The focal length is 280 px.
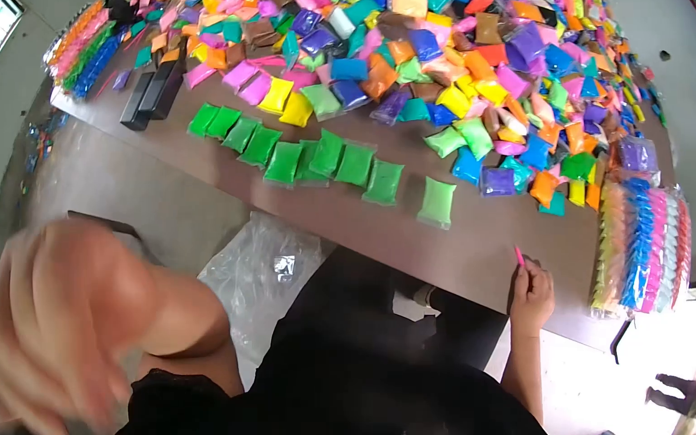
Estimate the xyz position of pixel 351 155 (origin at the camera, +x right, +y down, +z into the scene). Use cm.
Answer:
(0.5, -9.6, 42.5)

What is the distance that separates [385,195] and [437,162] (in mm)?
109

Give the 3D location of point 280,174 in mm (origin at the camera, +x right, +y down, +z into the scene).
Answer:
(-108, -68, 431)

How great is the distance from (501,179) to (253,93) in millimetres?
460

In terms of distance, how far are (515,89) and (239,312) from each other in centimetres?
81.7

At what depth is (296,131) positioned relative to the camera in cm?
44.9

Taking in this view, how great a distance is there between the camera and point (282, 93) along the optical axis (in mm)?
440

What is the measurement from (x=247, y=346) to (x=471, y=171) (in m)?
0.579

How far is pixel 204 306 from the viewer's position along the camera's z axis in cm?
21.0

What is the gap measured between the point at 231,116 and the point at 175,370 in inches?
16.55

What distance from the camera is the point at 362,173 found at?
1.394ft

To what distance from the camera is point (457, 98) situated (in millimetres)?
412

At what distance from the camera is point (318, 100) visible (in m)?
0.441

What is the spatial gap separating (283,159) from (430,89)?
0.287 meters

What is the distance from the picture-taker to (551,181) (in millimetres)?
409

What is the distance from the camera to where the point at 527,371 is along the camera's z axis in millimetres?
322

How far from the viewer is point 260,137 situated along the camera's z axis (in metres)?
0.436

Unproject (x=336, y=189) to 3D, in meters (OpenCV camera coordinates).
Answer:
(-0.018, -0.043, 0.433)
